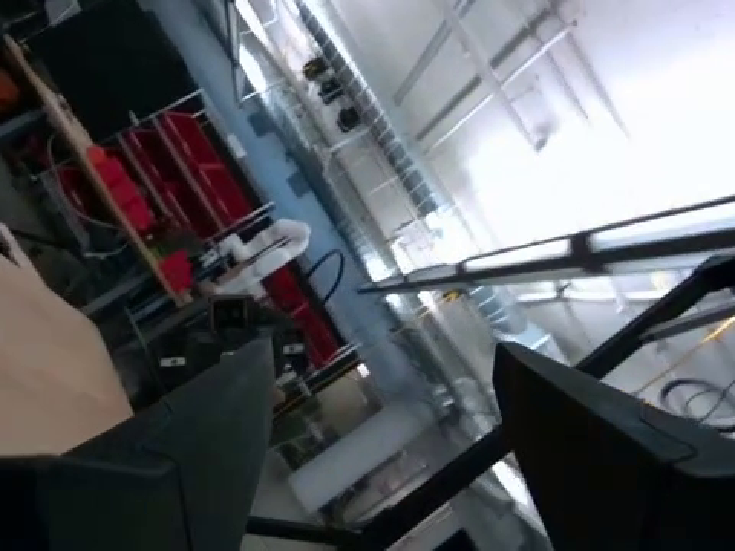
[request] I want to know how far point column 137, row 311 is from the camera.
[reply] Around 3163 mm
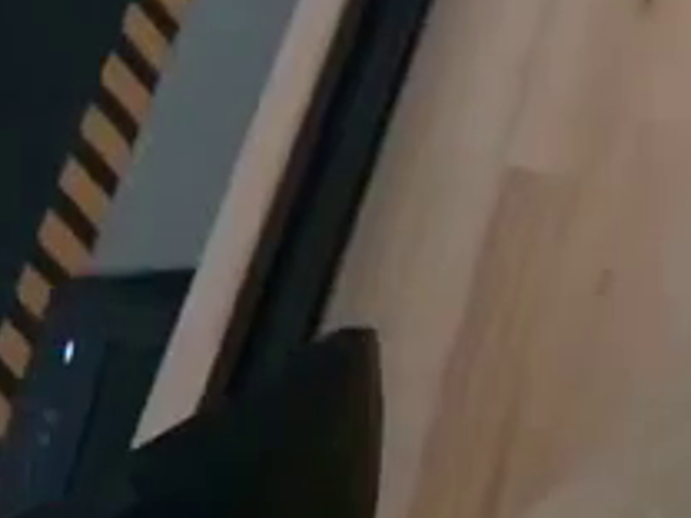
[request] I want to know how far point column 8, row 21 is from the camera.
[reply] Around 1307 mm
